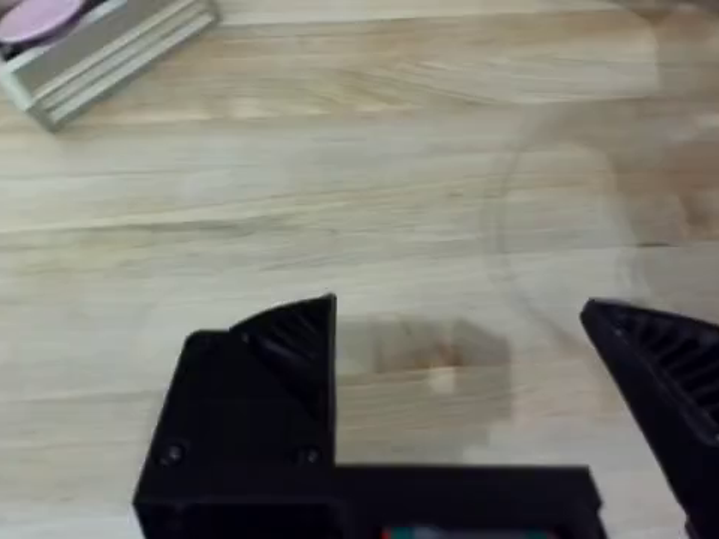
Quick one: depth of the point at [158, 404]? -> Close to 0.431 m.
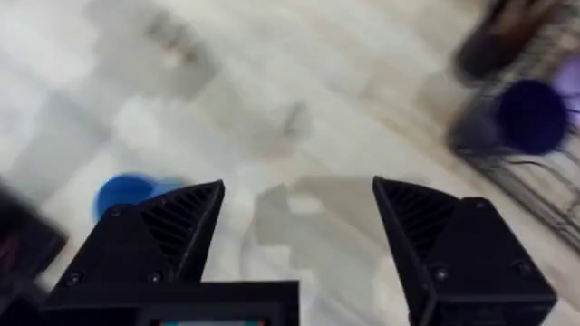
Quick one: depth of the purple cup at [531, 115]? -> Close to 0.339 m.
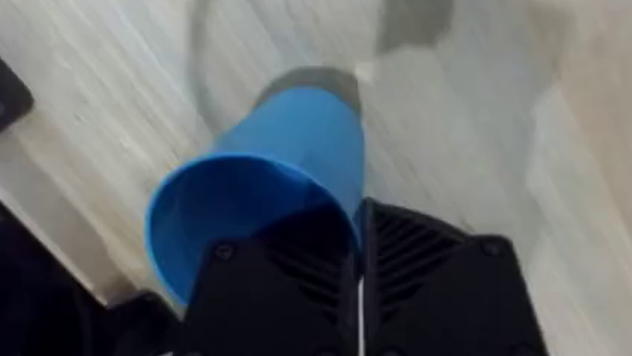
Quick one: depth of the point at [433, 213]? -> Close to 0.297 m.
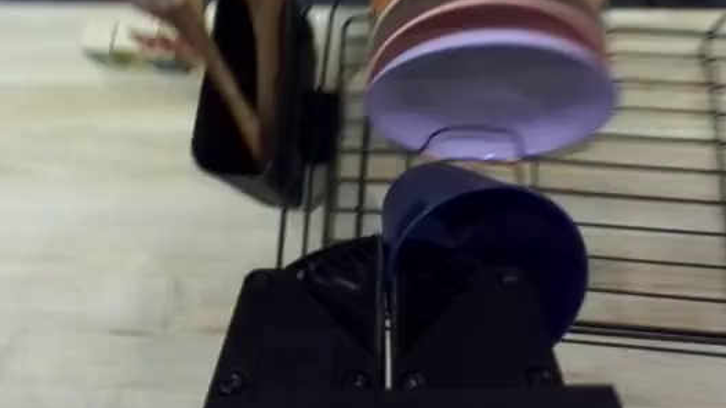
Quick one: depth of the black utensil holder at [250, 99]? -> Close to 0.385 m.
